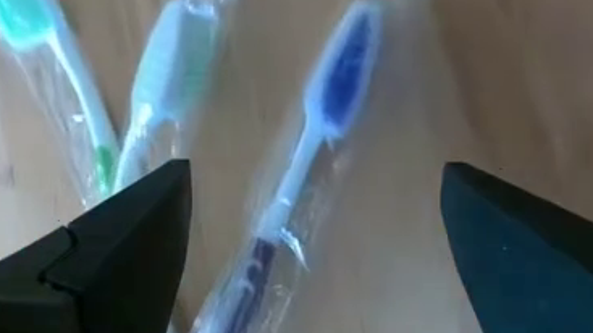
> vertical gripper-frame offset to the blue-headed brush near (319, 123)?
0.008 metres up
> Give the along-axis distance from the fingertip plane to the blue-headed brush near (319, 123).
0.019 metres
